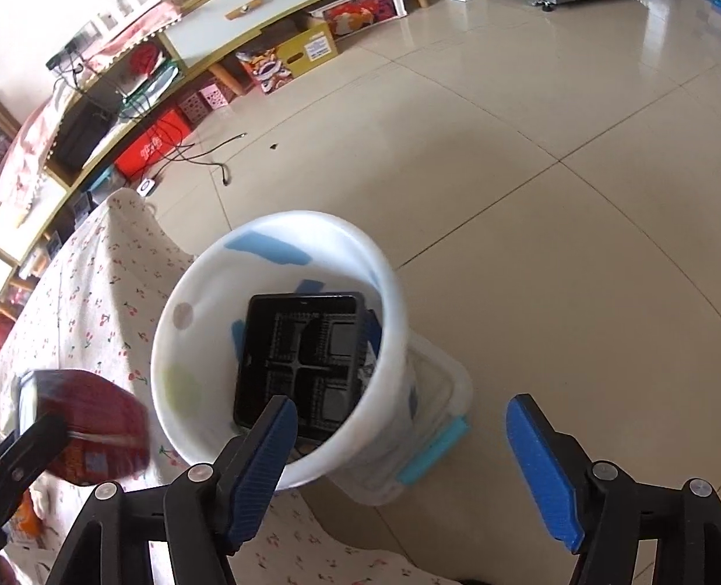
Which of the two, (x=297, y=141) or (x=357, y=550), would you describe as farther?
(x=297, y=141)

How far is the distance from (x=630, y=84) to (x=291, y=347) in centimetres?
98.7

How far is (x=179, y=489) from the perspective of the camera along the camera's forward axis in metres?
0.065

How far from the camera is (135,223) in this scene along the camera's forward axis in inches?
15.89

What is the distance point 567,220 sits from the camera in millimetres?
508

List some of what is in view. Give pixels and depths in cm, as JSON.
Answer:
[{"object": "black plastic compartment tray", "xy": [302, 358], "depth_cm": 28.3}]

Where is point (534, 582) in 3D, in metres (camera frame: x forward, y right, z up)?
(0.306, 0.210, -0.373)

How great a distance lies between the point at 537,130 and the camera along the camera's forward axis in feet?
2.004

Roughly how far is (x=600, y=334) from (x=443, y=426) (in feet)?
0.918

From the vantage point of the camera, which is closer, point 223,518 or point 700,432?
point 223,518

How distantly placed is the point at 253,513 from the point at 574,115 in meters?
0.838

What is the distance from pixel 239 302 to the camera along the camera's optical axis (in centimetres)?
30.2

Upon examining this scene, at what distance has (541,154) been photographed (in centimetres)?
58.1

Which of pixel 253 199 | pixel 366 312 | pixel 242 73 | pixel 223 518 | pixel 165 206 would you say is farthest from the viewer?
pixel 242 73

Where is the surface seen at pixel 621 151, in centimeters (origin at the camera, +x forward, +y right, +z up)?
(53.2, 50.2, 29.0)

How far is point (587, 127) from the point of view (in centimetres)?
58.0

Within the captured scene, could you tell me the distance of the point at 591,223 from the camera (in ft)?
1.615

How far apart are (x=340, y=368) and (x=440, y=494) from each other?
266 millimetres
